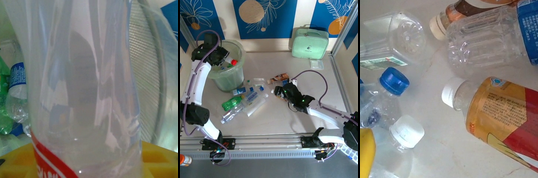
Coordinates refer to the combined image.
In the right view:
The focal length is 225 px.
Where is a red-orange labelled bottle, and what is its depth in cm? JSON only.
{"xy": [525, 129], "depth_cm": 16.1}
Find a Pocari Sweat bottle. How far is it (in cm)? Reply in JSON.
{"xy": [537, 29], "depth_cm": 18.3}
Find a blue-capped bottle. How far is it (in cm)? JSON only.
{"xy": [372, 101], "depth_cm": 24.9}
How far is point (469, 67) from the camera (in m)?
0.213
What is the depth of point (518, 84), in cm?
23.5
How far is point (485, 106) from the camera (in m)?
0.180
